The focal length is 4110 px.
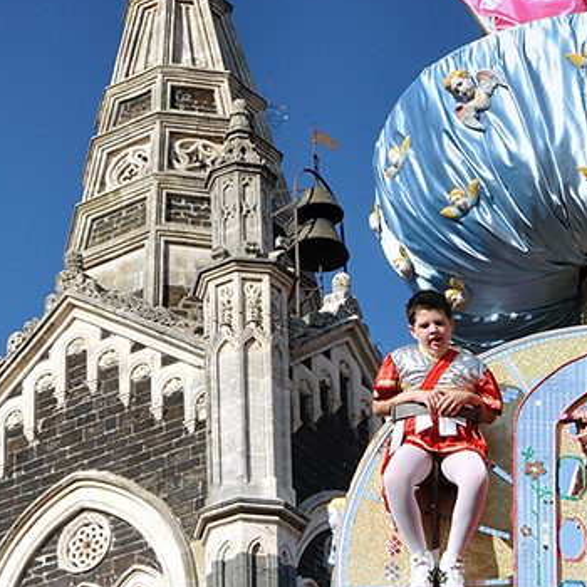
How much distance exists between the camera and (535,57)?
2056 centimetres

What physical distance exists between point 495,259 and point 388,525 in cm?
164

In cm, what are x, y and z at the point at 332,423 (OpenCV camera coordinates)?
(47, 155, 4900)

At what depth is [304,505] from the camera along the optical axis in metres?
47.7

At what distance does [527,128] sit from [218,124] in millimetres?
32822

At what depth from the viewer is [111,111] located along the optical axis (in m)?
53.8

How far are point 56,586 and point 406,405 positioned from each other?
29698 mm

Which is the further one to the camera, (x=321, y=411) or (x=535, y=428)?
(x=321, y=411)

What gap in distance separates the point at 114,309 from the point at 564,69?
30286 mm

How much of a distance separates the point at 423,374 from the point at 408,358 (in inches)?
6.4

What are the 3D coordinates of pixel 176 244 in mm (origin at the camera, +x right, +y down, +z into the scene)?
(-1477, -627, 52089)

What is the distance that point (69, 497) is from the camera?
4978cm

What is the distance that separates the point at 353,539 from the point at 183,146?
33219mm

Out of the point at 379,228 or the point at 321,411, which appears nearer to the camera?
the point at 379,228

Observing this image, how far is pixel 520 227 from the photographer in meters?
20.5

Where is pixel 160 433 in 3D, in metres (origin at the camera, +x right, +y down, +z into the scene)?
(-1.60, 1.68, 49.28)

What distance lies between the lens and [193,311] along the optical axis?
168 ft

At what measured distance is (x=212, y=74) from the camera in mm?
53867

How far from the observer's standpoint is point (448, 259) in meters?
20.8

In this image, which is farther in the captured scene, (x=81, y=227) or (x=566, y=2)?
(x=81, y=227)

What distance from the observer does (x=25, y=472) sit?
1980 inches
